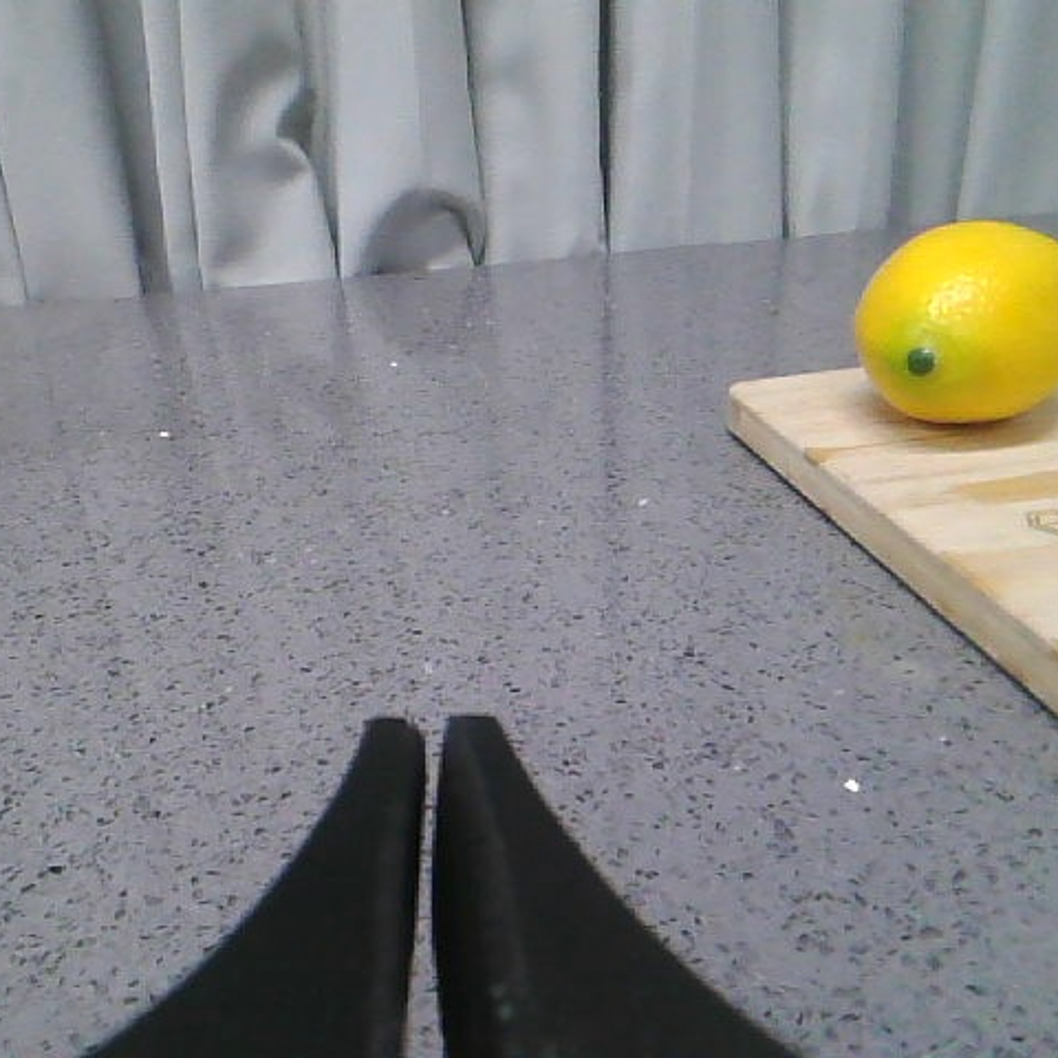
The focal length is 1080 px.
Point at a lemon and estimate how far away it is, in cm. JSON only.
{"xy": [973, 320], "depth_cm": 32.4}
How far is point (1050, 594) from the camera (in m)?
0.263
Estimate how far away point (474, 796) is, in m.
0.094
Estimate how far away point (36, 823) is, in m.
0.241
